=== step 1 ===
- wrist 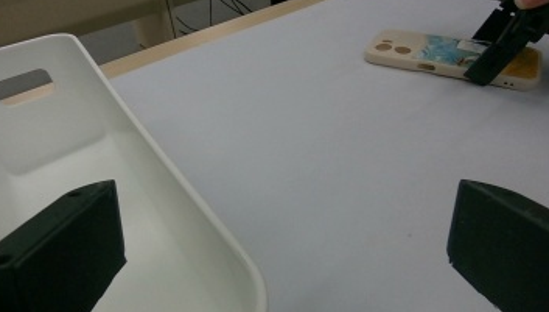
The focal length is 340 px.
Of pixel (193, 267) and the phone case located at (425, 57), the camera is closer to pixel (193, 267).
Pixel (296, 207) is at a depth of twenty-four centimetres.
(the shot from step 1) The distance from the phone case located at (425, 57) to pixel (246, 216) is twenty-seven centimetres.
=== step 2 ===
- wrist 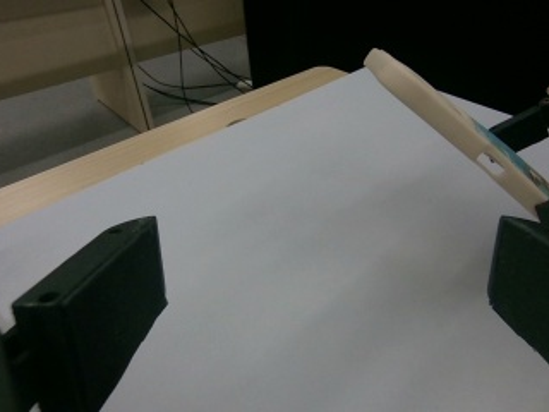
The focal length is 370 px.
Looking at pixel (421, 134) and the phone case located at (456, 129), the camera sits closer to the phone case located at (456, 129).
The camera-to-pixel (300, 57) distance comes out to one hundred forty-five centimetres.
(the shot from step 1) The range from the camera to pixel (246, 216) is twenty-four centimetres.
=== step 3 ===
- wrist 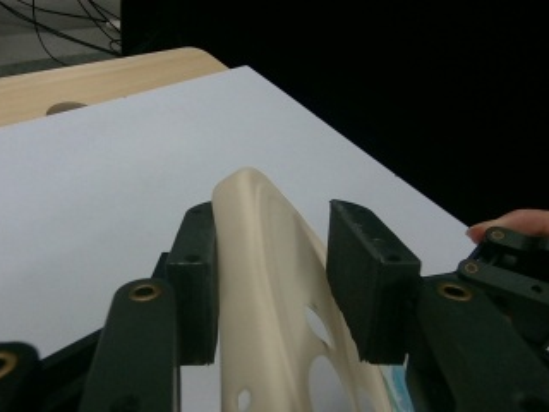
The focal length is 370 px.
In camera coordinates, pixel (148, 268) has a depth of twenty-six centimetres.
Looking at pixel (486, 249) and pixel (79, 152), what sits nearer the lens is pixel (486, 249).
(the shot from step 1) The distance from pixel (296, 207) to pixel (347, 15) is thirty-eight centimetres.
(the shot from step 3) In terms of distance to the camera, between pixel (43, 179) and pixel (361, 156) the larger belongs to pixel (361, 156).
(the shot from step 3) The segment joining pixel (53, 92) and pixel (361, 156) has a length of thirty-five centimetres.
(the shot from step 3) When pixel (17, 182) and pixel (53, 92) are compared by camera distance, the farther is pixel (53, 92).
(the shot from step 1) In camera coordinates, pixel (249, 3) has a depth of two hundred thirty-nine centimetres.
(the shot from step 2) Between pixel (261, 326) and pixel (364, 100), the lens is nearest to pixel (261, 326).
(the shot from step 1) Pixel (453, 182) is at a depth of twenty-six centimetres.
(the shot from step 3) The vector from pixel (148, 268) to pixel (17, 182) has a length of twelve centimetres.
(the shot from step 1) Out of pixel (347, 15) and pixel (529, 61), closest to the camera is pixel (529, 61).
